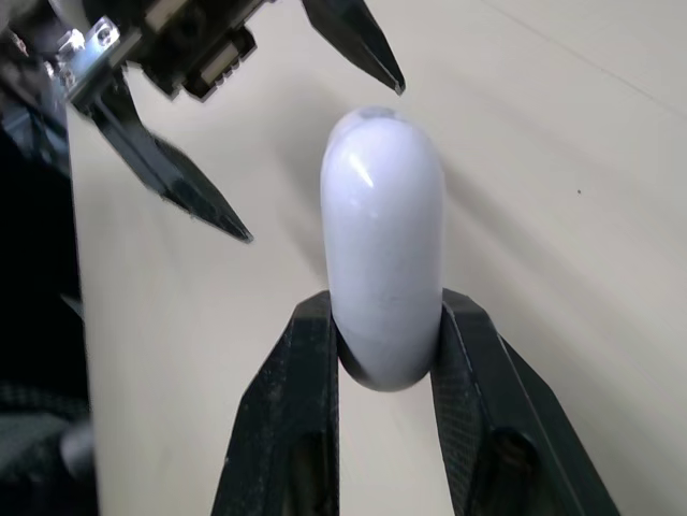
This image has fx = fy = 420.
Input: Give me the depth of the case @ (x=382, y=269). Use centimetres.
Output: Estimated at 6.8 cm.
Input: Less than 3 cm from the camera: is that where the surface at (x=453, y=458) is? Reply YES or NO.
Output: NO
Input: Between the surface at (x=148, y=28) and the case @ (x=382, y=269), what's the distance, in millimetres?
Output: ~125 mm
